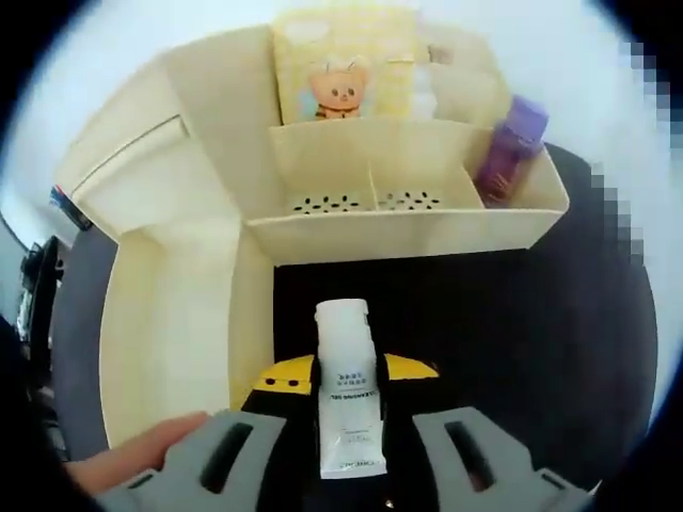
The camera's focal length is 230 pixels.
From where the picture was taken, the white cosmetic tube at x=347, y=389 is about 9.2 centimetres away.
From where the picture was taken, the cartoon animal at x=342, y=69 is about 12.9 centimetres away.
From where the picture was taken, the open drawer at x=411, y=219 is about 11.3 centimetres away.
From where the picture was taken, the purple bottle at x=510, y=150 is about 10.1 centimetres away.
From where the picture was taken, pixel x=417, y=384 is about 7.4 centimetres away.
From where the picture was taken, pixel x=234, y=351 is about 8.6 centimetres away.
